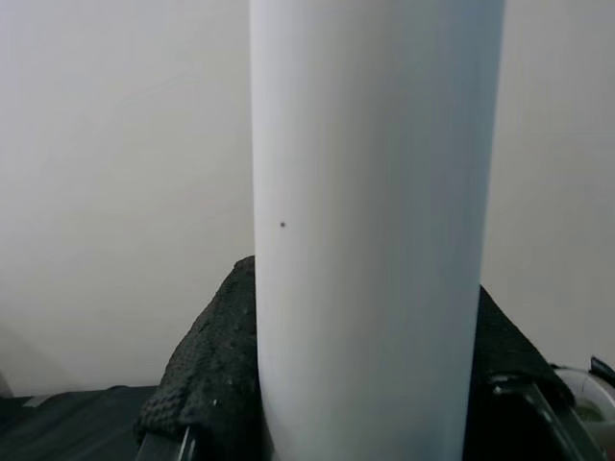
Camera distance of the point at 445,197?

61 millimeters, roughly.

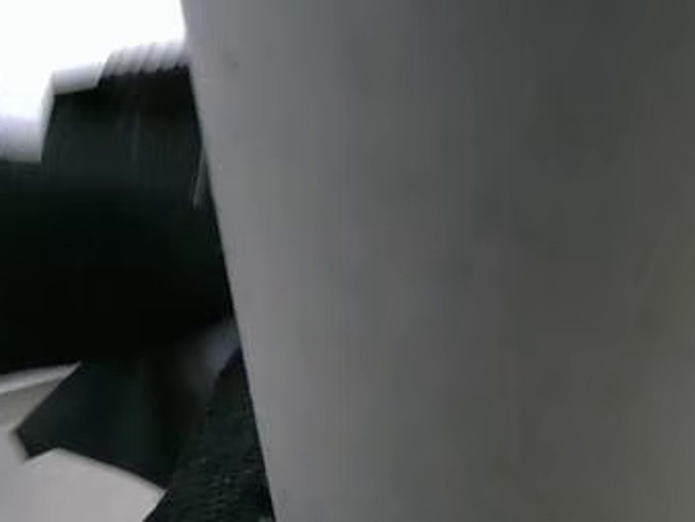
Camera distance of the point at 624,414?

49 millimeters, roughly.

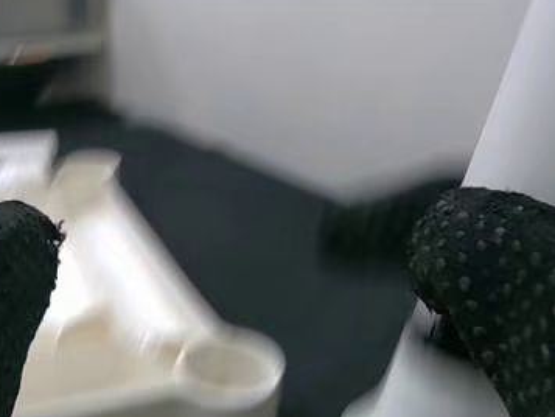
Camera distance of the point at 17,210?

89 millimeters, roughly.

